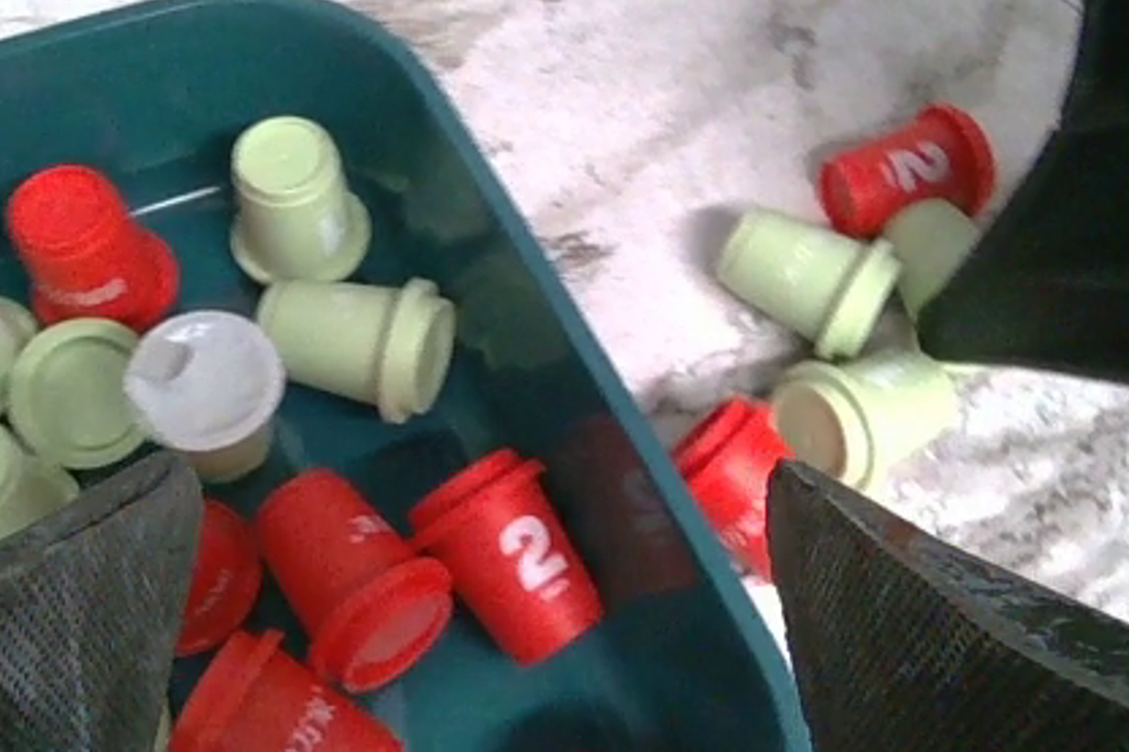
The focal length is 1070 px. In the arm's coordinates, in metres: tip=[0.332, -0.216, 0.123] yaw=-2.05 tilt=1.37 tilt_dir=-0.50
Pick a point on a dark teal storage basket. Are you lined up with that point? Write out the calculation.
Dark teal storage basket: at (145, 90)
Going straight down, the gripper lands at: (415, 639)
Offset right in the picture ≈ -0.073 m
Offset up in the picture ≈ 0.130 m
Picture right, in the arm's axes = (cos(yaw), sin(yaw)) = (cos(-2.05), sin(-2.05)) = (-0.461, -0.887)
Picture up, in the arm's axes = (-sin(yaw), cos(yaw)) = (0.887, -0.461)
Move = offset right × picture right + offset up × picture up = -0.073 × (-0.461, -0.887) + 0.130 × (0.887, -0.461) = (0.149, 0.005) m
Goal = tip + move = (0.332, -0.216) + (0.149, 0.005) = (0.481, -0.211) m
Length of the move = √(0.149² + 0.005²) = 0.149 m
Lined up (within 0.02 m)? 0.149 ≥ 0.02, so no
